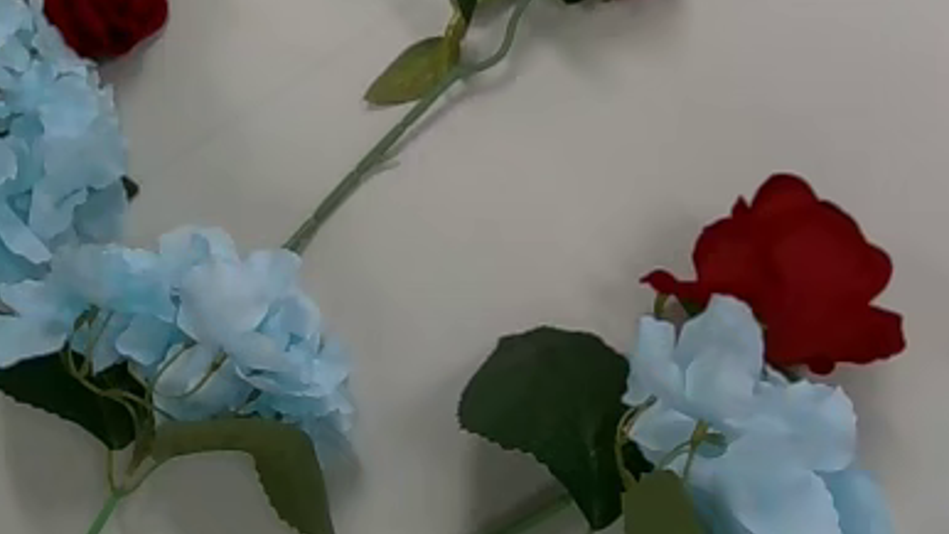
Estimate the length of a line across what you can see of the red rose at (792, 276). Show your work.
Actual span ≈ 8.3 cm
Endpoints: (710, 224), (903, 347)
Span in the image = √((903 − 710)² + (347 − 224)²) = 229 px
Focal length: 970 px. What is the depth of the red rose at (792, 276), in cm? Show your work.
Distance = focal length × actual span ÷ span in the image = 970 × 8.3 ÷ 229 = 35.2 cm
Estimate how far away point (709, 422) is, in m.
0.303
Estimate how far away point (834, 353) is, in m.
0.353
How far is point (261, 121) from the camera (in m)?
0.532
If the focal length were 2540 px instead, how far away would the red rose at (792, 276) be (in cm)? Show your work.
Distance = focal length × actual span ÷ span in the image = 2540 × 8.3 ÷ 229 = 92.1 cm
